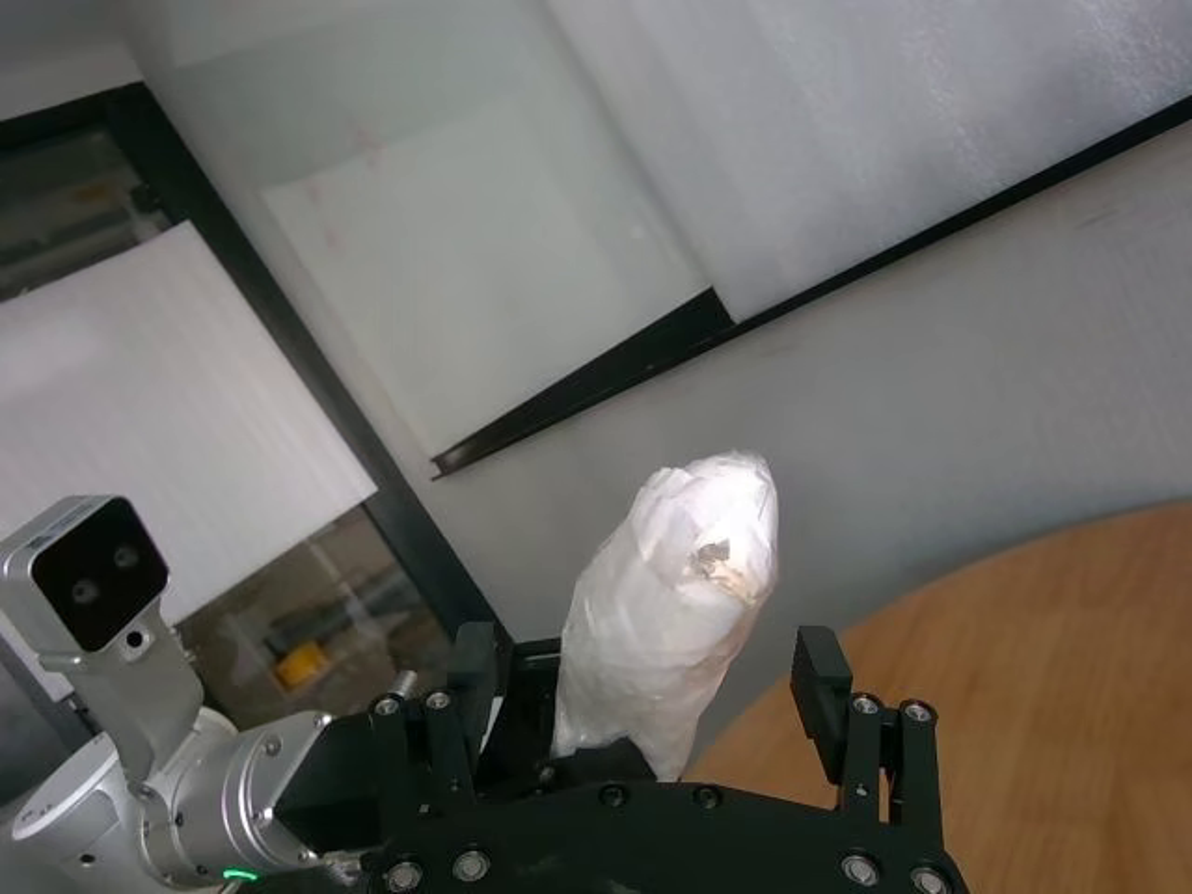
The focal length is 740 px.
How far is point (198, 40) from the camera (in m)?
1.58
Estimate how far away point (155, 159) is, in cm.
202.2
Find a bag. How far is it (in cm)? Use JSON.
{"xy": [671, 617], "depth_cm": 17.2}
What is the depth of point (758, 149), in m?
0.60
